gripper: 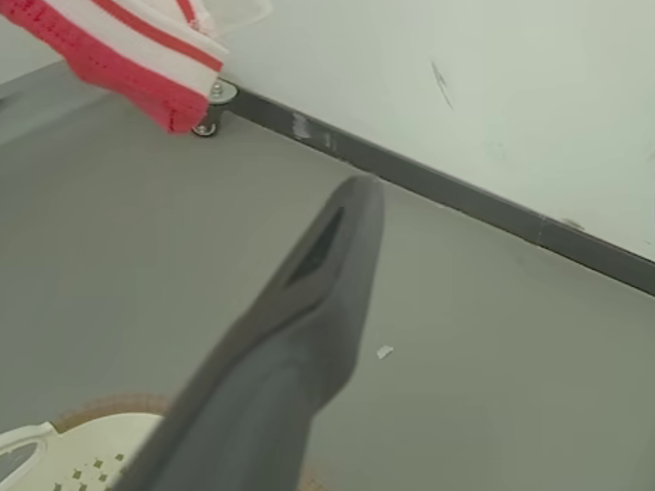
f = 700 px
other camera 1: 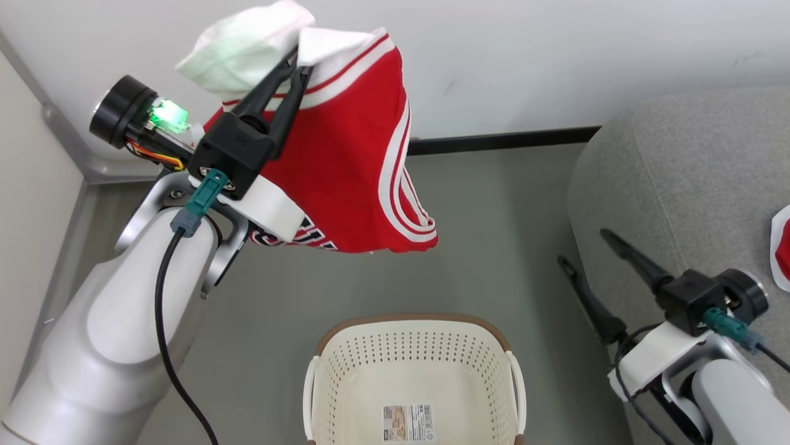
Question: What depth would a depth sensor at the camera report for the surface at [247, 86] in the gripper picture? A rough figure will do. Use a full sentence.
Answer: Looking through the camera, the surface at [247, 86] in the gripper picture is about 984 mm away.

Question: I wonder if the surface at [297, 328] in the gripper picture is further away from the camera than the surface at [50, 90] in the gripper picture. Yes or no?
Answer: no

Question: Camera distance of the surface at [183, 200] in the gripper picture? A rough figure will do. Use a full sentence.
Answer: The range from the camera to the surface at [183, 200] in the gripper picture is 889 mm.

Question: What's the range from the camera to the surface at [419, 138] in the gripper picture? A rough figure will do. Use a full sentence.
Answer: The camera depth at the surface at [419, 138] in the gripper picture is 845 mm.

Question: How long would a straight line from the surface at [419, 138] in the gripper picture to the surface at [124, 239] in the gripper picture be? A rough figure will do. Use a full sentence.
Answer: The 3D distance between the surface at [419, 138] in the gripper picture and the surface at [124, 239] in the gripper picture comes to 353 mm.

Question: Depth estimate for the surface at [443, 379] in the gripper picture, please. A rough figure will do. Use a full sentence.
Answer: Seen from the camera, the surface at [443, 379] in the gripper picture lies at a depth of 696 mm.

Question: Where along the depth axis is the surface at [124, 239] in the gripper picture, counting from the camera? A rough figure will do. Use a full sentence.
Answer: The surface at [124, 239] in the gripper picture has a depth from the camera of 843 mm.

